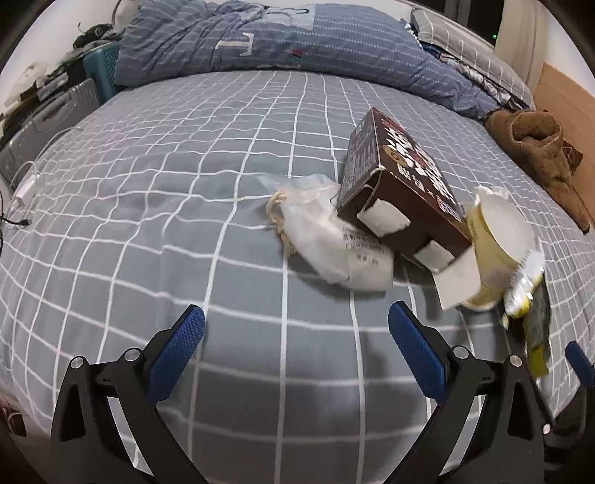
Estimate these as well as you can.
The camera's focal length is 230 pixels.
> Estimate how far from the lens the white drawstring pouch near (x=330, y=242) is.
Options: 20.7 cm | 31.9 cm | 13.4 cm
13.4 cm
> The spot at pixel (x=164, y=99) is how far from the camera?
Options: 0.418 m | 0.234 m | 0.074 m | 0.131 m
0.418 m
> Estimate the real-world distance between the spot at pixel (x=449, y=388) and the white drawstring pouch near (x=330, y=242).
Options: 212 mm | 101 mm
101 mm
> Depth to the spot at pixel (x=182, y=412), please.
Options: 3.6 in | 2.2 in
3.6 in
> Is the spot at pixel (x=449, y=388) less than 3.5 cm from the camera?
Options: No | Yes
No
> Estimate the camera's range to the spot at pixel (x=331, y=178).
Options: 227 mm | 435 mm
227 mm
